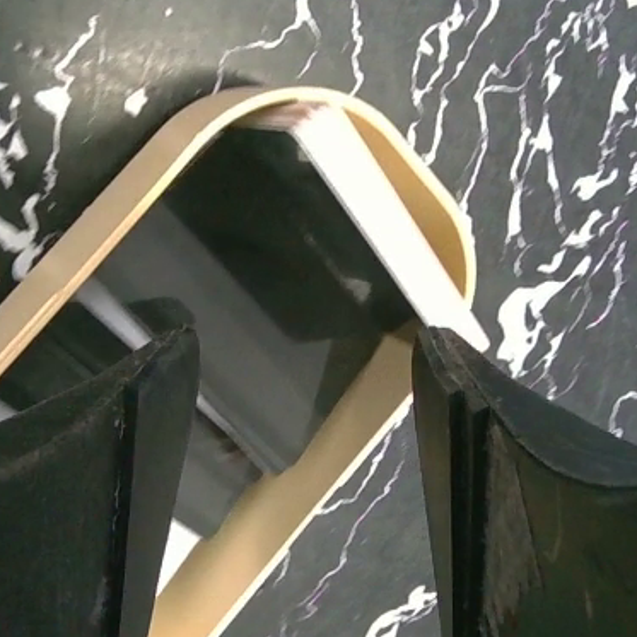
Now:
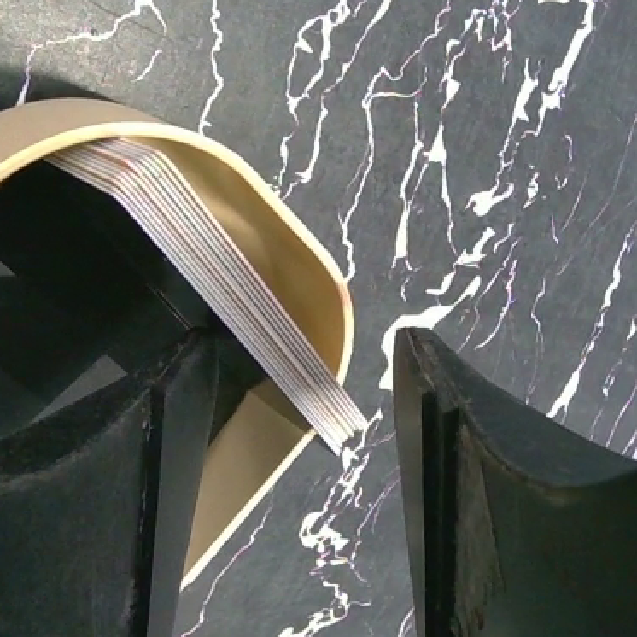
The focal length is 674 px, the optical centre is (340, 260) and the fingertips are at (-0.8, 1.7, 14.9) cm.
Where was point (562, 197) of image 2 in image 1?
out of view
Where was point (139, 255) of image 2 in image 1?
[302, 205]
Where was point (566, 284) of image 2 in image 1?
out of view
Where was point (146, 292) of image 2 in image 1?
[305, 241]
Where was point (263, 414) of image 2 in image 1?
[400, 357]
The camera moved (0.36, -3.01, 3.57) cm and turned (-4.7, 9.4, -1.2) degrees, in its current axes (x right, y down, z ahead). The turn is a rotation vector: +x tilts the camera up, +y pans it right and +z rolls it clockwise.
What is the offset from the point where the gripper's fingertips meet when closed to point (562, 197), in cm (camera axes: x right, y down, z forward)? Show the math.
In image 1: out of view, so can't triangulate
Depth ≈ 27.4 cm
Right of the camera = (x - centre x) * depth / focal length = (562 - 340) * 27.4 / 674 = 9.0 cm
Down from the camera = (y - centre y) * depth / focal length = (197 - 260) * 27.4 / 674 = -2.6 cm
From the fingertips = (right, down, depth) - fingertips = (9.0, -2.6, 27.4) - (-0.8, 1.7, 14.9) = (9.8, -4.3, 12.5) cm
Is that point where the fingertips would close? no
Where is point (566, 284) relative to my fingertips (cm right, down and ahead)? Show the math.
In image 1: out of view, so can't triangulate
Depth ≈ 29.9 cm
Right of the camera = (x - centre x) * depth / focal length = (566 - 340) * 29.9 / 674 = 10.0 cm
Down from the camera = (y - centre y) * depth / focal length = (284 - 260) * 29.9 / 674 = 1.1 cm
From the fingertips = (right, down, depth) - fingertips = (10.0, 1.1, 29.9) - (-0.8, 1.7, 14.9) = (10.8, -0.6, 15.0) cm
Is that point where the fingertips would close? no
